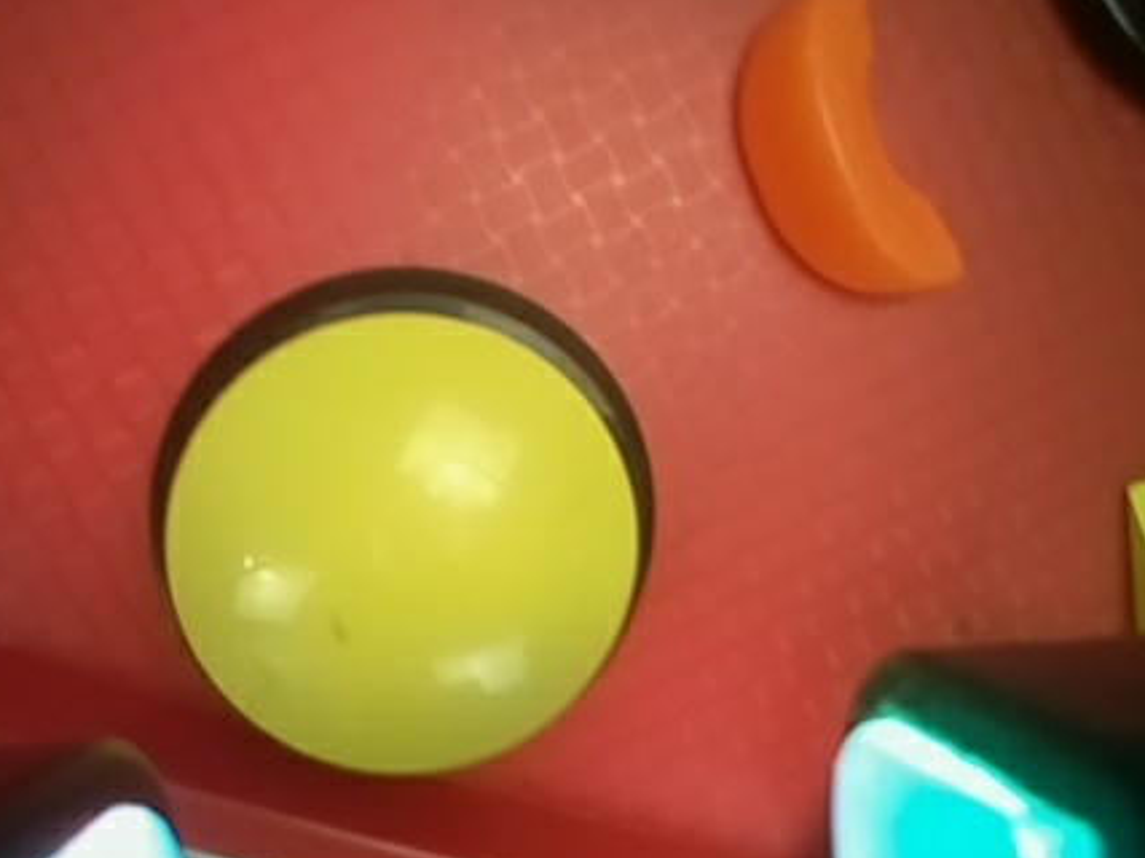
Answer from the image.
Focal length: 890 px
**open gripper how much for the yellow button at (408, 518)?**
69 millimeters

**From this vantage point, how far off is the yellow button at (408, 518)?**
126 millimeters

